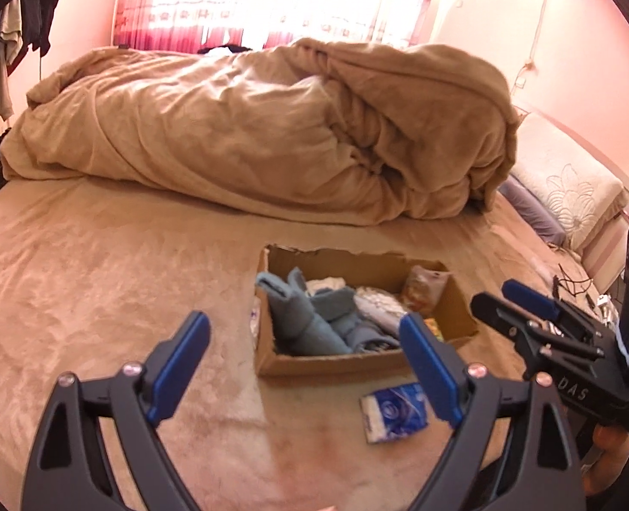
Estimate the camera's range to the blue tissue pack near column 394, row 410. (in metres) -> 0.227 metres
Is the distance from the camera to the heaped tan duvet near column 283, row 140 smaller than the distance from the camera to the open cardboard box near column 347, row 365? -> No
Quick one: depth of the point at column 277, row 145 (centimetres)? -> 35.3 centimetres
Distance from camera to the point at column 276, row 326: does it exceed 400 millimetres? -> No
